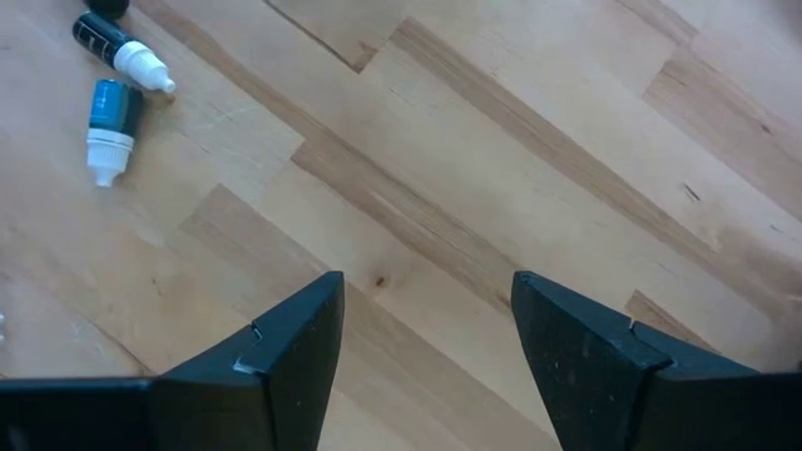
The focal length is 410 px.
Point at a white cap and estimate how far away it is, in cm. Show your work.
Pixel: (109, 144)
Edges: (99, 186), (112, 131)
Size in pixels = sqrt((112 - 99)^2 + (186 - 131)^2) = 57 px
Real size: about 2.6 cm
Distance = focal length * real size / size in pixels = 410 * 2.6 / 57 = 18.7 cm
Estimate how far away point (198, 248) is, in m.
0.198
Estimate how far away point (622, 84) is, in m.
0.224
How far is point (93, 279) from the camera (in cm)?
19.2
